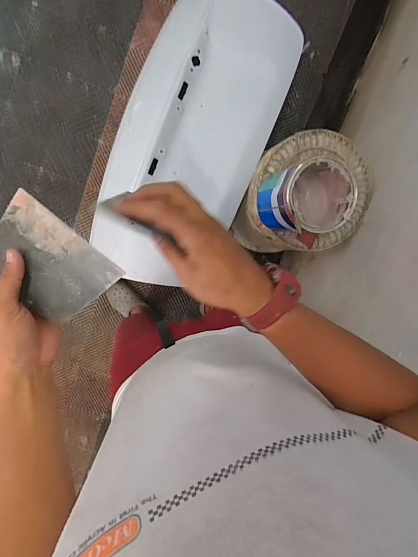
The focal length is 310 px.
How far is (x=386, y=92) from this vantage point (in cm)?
106.0

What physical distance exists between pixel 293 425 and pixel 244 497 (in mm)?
87

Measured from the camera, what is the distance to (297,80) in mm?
1301

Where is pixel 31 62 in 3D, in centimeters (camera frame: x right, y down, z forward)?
(-72.6, -88.2, 124.5)

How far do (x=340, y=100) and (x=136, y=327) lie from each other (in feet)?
4.927

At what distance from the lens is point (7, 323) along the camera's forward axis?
31.3cm

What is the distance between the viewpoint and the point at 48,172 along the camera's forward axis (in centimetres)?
132.4

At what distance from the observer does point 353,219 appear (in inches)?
35.90

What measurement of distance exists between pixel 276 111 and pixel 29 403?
0.913 metres

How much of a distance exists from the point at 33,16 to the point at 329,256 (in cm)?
147.7

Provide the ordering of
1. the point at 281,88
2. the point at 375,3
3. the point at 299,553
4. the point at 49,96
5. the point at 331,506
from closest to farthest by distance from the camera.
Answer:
1. the point at 299,553
2. the point at 331,506
3. the point at 281,88
4. the point at 49,96
5. the point at 375,3

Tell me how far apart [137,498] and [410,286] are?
646 millimetres

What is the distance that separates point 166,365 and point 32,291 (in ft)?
0.649

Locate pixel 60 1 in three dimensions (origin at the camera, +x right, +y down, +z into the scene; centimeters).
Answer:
(-59.2, -110.4, 122.1)

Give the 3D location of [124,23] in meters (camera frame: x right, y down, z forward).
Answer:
(-0.344, -1.036, 1.255)

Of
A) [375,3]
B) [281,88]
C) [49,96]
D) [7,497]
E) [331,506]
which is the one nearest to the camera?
[331,506]

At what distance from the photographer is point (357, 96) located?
1.311 meters

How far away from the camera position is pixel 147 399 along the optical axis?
1.211ft

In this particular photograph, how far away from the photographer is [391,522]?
200 millimetres

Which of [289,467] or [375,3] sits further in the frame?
[375,3]

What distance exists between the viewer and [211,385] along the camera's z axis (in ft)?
1.189

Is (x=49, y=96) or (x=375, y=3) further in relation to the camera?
(x=375, y=3)

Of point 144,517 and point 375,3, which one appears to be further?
point 375,3
